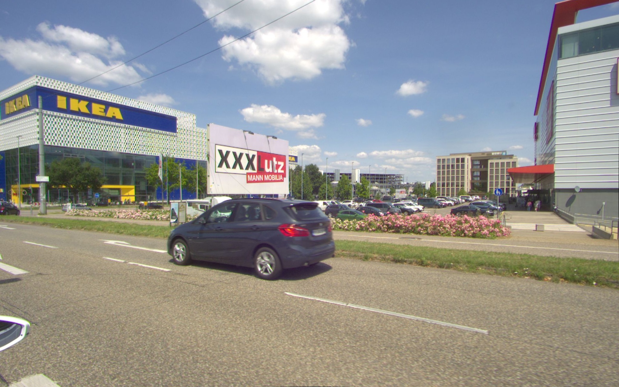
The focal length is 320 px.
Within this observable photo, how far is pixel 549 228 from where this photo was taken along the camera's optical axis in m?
27.1

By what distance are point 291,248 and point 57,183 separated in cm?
8656

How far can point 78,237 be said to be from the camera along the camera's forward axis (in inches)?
503

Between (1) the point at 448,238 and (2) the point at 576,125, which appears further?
(2) the point at 576,125

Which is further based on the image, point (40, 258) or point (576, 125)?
point (576, 125)

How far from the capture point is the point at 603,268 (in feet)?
20.4

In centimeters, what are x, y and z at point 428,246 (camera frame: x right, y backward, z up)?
(347, -926, -132)

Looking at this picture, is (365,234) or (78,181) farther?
(78,181)

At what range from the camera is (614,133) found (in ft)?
133

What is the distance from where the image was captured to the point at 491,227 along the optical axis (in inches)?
492

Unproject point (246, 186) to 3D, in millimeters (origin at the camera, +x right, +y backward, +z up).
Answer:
(-4468, -22182, 861)

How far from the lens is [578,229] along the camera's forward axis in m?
25.8

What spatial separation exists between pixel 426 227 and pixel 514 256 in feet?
16.1

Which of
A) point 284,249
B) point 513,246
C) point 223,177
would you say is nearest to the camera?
point 284,249

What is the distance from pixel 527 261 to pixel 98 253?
11100 millimetres

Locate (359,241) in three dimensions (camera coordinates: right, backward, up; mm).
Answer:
(1568, -10019, -1289)

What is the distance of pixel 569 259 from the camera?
7.31 m

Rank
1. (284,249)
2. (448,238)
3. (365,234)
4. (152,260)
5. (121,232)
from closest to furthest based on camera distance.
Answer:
(284,249), (152,260), (448,238), (365,234), (121,232)

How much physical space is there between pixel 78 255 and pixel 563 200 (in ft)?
178

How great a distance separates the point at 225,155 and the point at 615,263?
738 inches

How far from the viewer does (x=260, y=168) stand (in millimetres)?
23342

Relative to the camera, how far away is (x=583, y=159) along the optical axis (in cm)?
4247

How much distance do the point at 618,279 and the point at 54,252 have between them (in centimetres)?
1350
